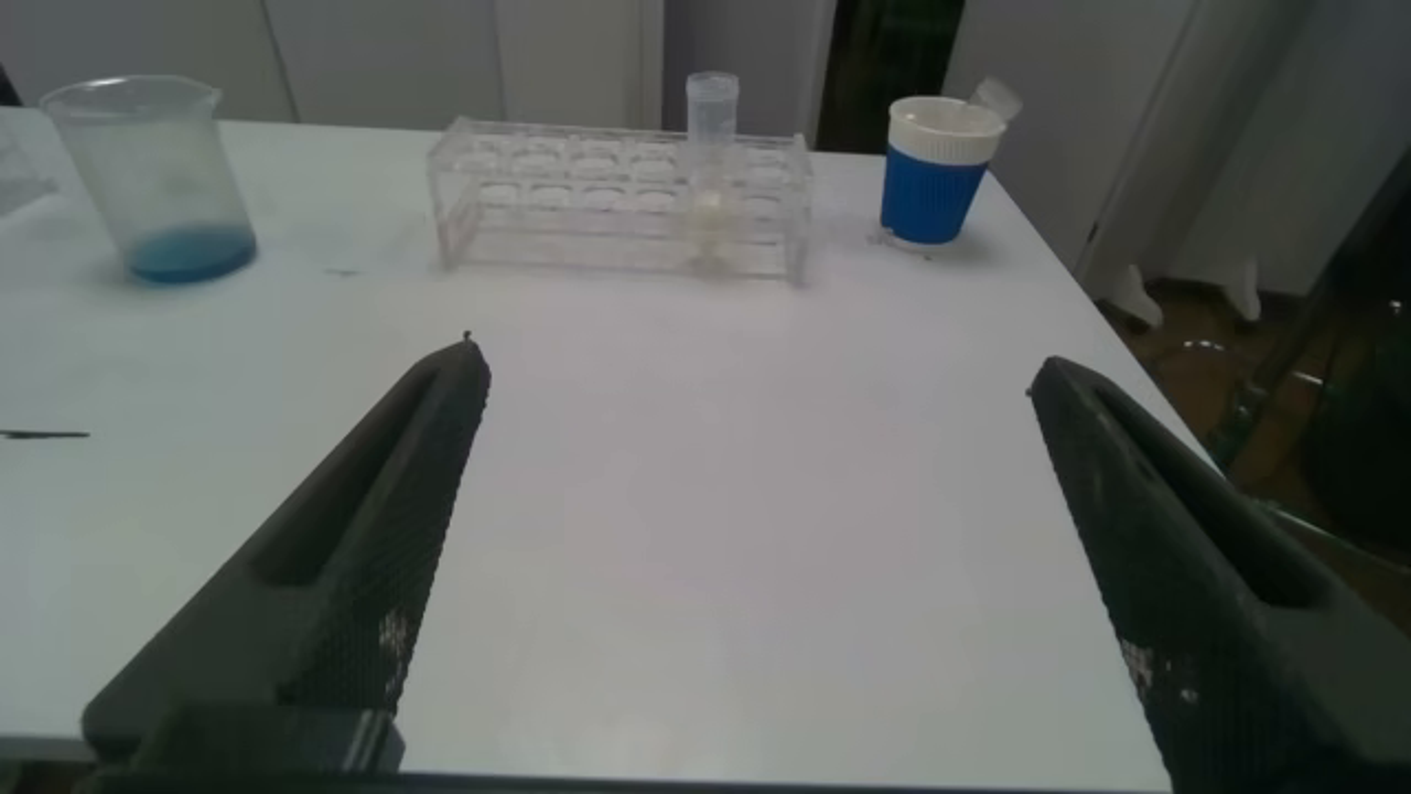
Find the distance between the blue-and-white paper cup and the camera. Tell me briefly.

Approximately 459 millimeters.

Would a 40 millimeters slot accommodate the blue-and-white paper cup widthwise?

no

From end to end, how long is the blue-and-white paper cup? Tell me briefly.

About 100 millimeters, I think.

